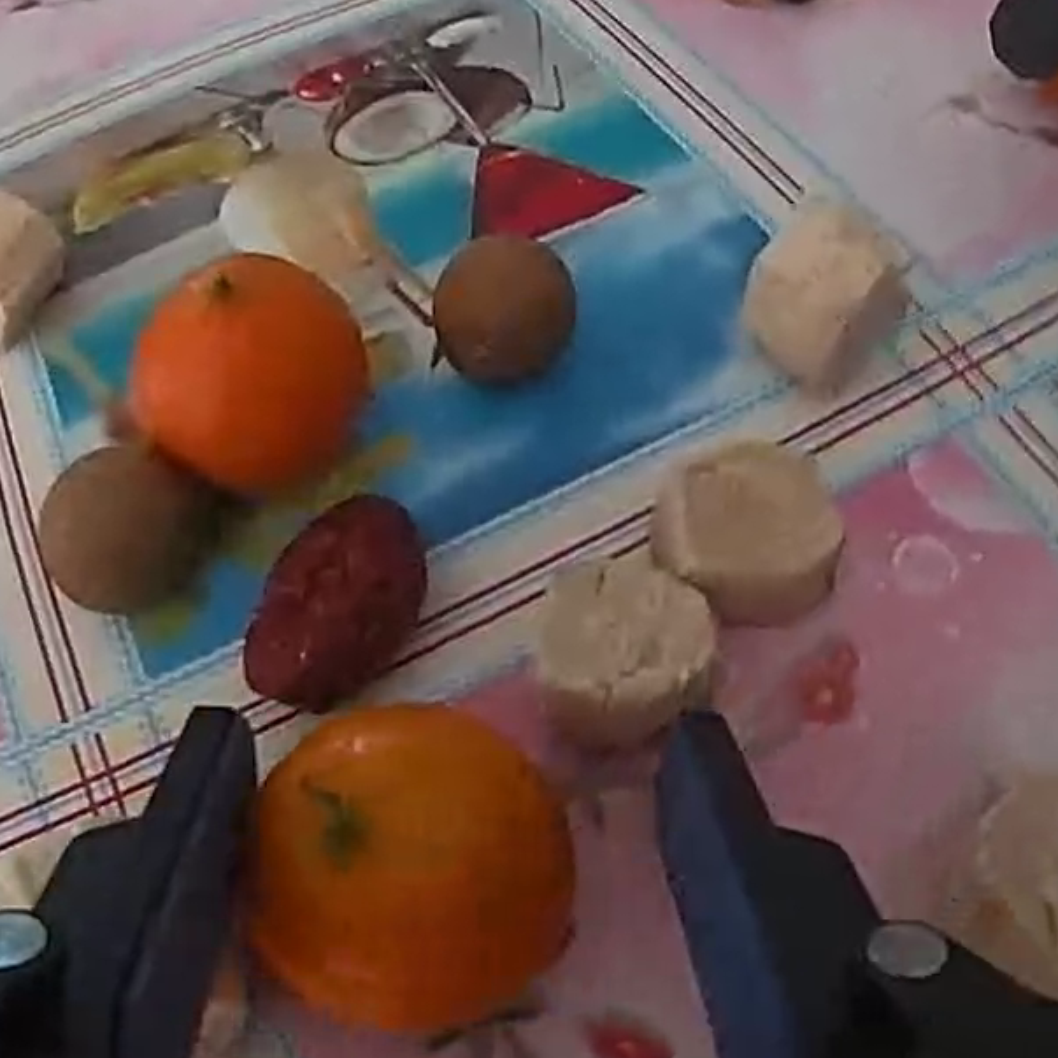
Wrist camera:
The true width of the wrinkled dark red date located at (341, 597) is 1.8 cm.
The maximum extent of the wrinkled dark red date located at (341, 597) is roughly 2.9 cm.
